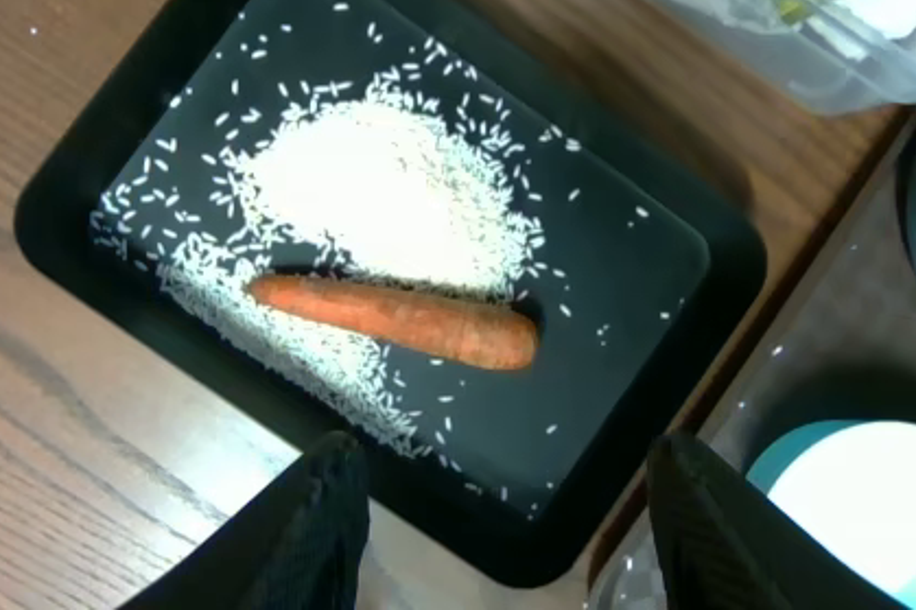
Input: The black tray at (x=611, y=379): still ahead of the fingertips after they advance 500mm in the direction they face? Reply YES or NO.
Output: NO
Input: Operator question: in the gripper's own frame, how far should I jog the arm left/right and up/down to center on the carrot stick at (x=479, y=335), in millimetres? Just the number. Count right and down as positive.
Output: (-9, +108)
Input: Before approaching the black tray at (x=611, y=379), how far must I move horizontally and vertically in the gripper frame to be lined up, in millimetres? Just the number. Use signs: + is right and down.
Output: (+52, +144)
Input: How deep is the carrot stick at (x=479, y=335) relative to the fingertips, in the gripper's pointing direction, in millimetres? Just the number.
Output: 181
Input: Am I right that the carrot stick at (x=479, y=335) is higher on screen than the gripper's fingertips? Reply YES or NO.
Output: YES
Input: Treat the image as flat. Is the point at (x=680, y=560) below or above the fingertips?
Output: below
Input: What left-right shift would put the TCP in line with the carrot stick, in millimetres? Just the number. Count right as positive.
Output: -9
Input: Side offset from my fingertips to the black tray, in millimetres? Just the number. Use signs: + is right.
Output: +52
